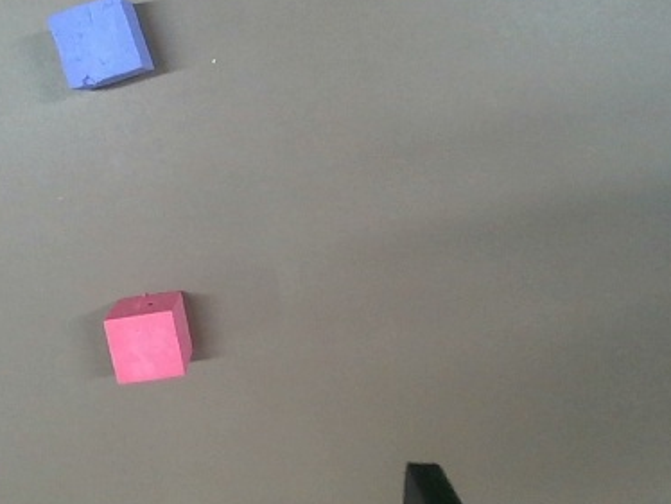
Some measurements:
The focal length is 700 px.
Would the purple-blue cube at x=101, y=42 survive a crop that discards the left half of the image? No
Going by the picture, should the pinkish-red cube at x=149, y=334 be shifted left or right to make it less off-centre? Right
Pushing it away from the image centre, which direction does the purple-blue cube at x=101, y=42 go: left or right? Left
